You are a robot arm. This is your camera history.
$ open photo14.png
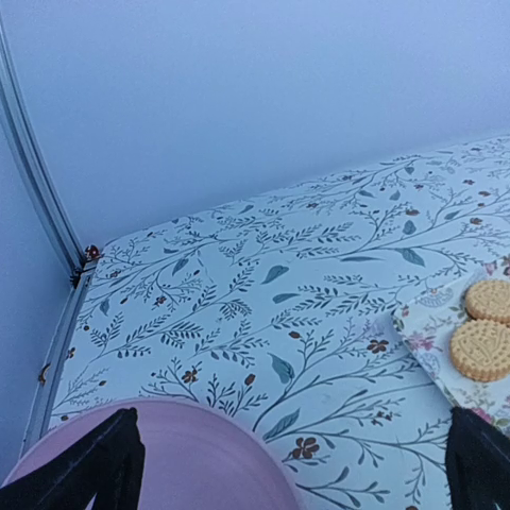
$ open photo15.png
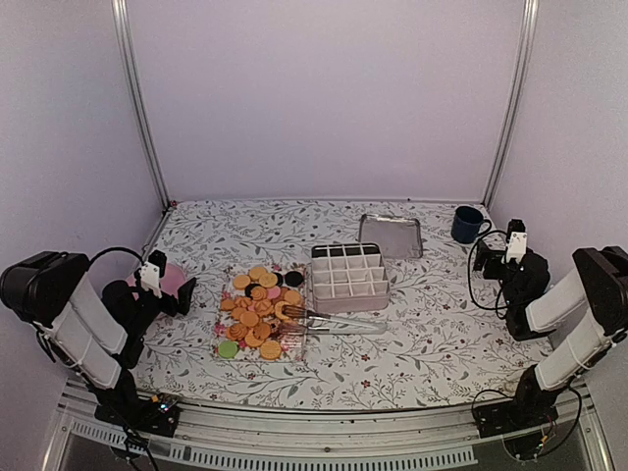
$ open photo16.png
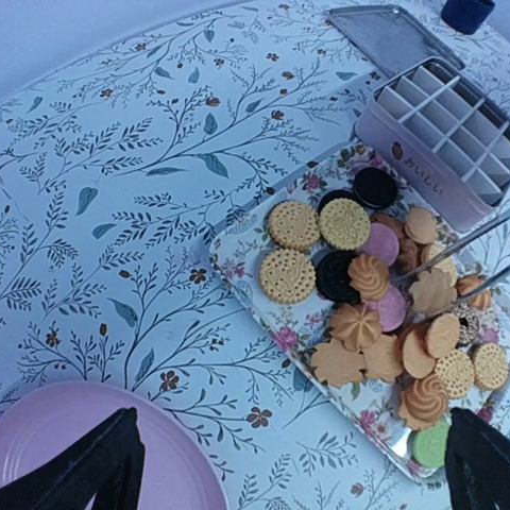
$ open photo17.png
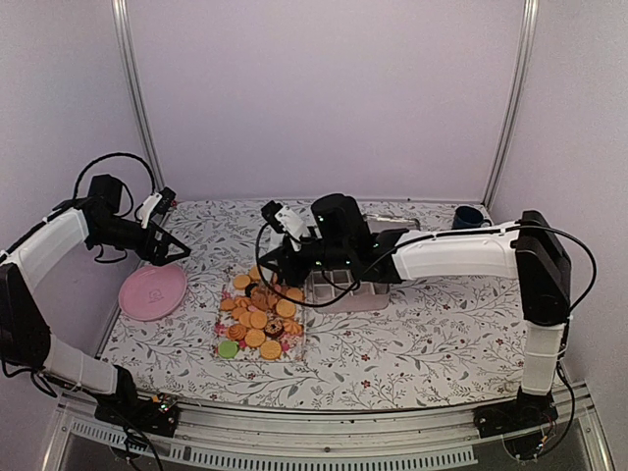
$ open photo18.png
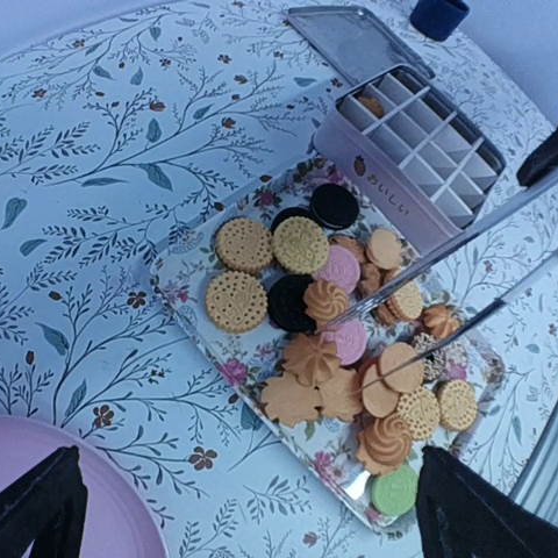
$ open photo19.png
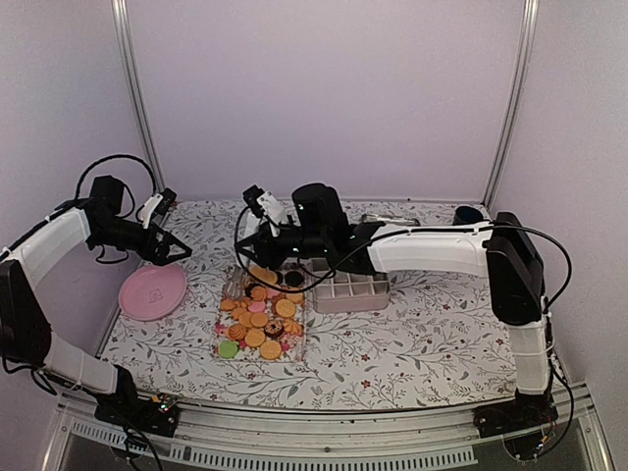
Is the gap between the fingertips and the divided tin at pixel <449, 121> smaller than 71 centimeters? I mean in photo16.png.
yes
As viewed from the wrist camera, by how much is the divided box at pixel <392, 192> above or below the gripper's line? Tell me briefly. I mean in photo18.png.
0.6 centimeters up in the wrist view.
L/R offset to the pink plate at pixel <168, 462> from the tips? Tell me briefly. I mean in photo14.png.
7.4 centimeters to the left, approximately.
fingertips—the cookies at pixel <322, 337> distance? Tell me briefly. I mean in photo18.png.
Around 20.7 centimeters to the cookies at pixel <322, 337>.
